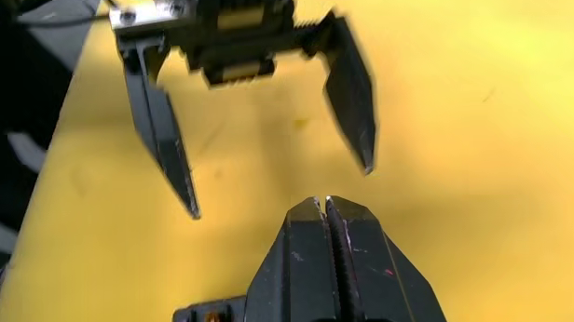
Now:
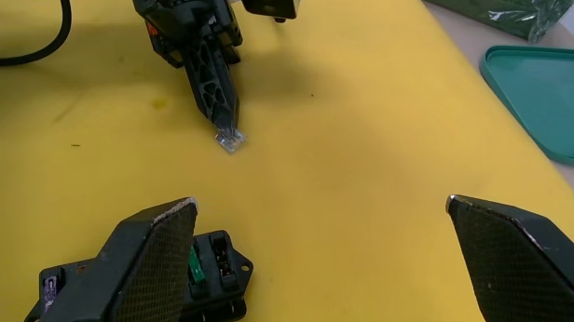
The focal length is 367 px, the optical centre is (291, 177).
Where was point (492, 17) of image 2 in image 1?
out of view
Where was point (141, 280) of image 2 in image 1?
on the gripper
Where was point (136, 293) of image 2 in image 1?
on the gripper
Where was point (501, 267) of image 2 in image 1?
on the gripper
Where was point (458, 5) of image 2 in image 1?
out of view
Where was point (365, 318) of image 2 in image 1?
out of view
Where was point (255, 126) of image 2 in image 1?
[412, 141]
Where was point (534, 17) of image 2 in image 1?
out of view
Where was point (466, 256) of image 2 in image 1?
on the gripper
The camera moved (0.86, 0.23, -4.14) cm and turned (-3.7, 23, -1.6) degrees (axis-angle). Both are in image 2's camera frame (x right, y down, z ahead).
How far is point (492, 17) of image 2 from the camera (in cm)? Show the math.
Same point in image 1: out of view, so can't triangulate
Depth by eye: about 52.1 cm
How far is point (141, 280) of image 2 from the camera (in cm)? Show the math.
Same point in image 1: it moves with the camera, so can't triangulate
Depth by eye: about 6.6 cm
